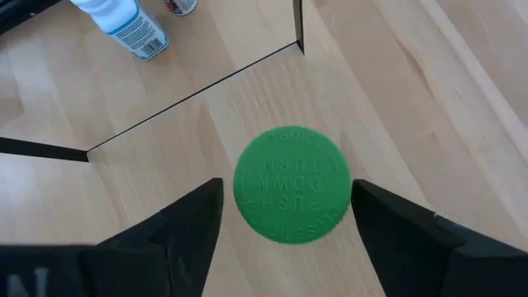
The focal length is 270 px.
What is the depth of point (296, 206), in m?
0.100
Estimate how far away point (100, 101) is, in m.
0.286
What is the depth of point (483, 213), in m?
0.210
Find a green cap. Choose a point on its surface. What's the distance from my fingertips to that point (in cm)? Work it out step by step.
Where the fingertips would meet: at (290, 193), depth ≈ 10.9 cm
Green cap: at (292, 173), depth ≈ 10.2 cm
Forward = object depth - fingertip depth = 10.2 - 10.9 = -0.7 cm
Right of the fingertips ≈ 0.0 cm
Down from the fingertips ≈ -0.9 cm
Total distance = √(forward² + right² + down²) = √((-0.7)² + 0.0² + (-0.9)²) = 1.1 cm
